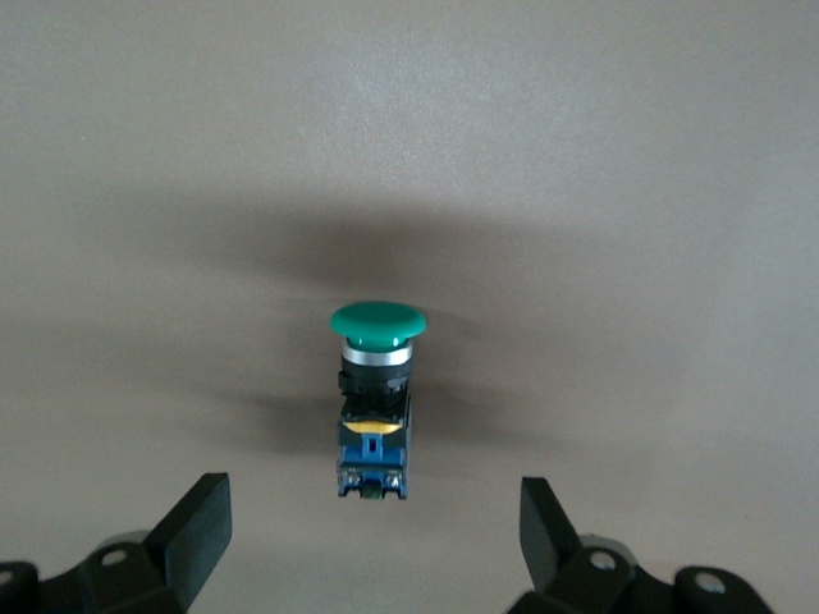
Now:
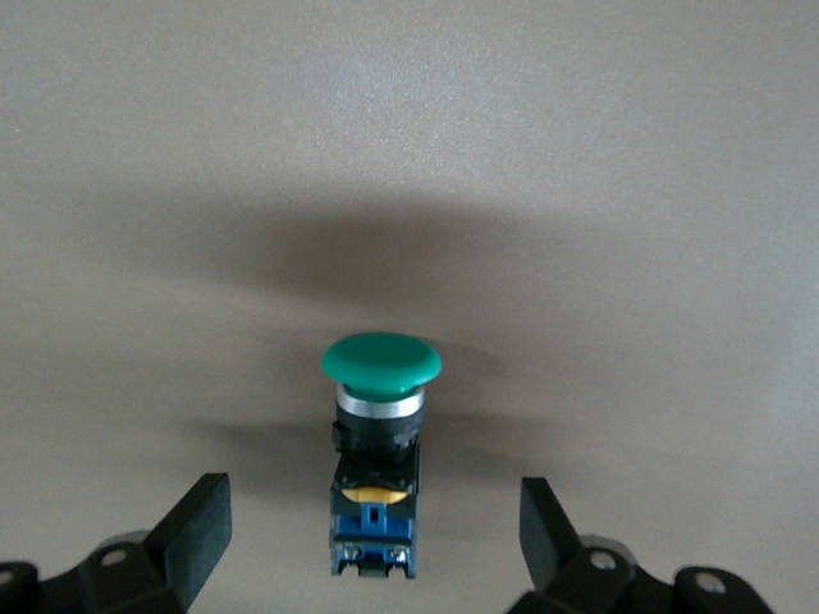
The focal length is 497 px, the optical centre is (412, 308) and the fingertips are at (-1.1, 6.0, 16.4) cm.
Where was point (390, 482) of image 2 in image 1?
[385, 417]
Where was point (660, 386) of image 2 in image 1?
[628, 369]
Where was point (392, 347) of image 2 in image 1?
[387, 310]
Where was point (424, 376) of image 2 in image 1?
[413, 331]
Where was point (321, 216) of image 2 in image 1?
[328, 207]
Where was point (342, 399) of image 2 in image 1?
[346, 352]
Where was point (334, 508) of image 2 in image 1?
[341, 440]
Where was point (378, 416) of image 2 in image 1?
[375, 364]
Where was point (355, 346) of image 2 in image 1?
[356, 309]
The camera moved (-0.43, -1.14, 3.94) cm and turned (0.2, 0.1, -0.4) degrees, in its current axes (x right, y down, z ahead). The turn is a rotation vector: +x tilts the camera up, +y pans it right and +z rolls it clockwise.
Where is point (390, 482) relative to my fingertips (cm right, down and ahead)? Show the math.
Match in image 1: (385, 417)
Lens distortion: small
Without the rotation = (385, 417) rotated by (-0.2, -0.1, 0.4) degrees = (383, 419)
Shift in y = 419 − 482 = -63 px
Pixels from centre = 419 − 308 = 111 px
Depth = (focal length × move down − pixels from centre × move ahead) / shift = (497 × (-1.14) − 111 × 3.94) / (-63) = (-566.58 − 437.34) / (-63) = -1003.92 / (-63) = 15.9 cm
Right of the camera = (x − centre x) × depth / focal length = (390 − 412) × 15.9 / 497 = -0.7 cm
Down from the camera = (y − centre y) × depth / focal length = (482 − 308) × 15.9 / 497 = 5.6 cm
From the fingertips = (right, down, depth) − fingertips = (-0.7, 5.6, 15.9) − (-1.1, 6.0, 16.4) = (0.4, -0.4, -0.5) cm
Would closing now pinch that exact spot? yes
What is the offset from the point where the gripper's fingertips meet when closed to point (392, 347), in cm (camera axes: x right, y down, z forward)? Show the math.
Match in image 1: (387, 310)
Lens distortion: small
Without the rotation = (387, 310) rotated by (-0.2, -0.1, 0.4) degrees = (386, 312)
Shift in y = 312 − 347 = -35 px
Pixels from centre = 312 − 308 = 4 px
Depth = (focal length × move down − pixels from centre × move ahead) / shift = (497 × (-1.14) − 4 × 3.94) / (-35) = (-566.58 − 15.76) / (-35) = -582.34 / (-35) = 16.6 cm
Right of the camera = (x − centre x) × depth / focal length = (392 − 412) × 16.6 / 497 = -0.7 cm
Down from the camera = (y − centre y) × depth / focal length = (347 − 308) × 16.6 / 497 = 1.3 cm
From the fingertips = (right, down, depth) − fingertips = (-0.7, 1.3, 16.6) − (-1.1, 6.0, 16.4) = (0.4, -4.7, 0.2) cm
Would closing now pinch that exact spot? no
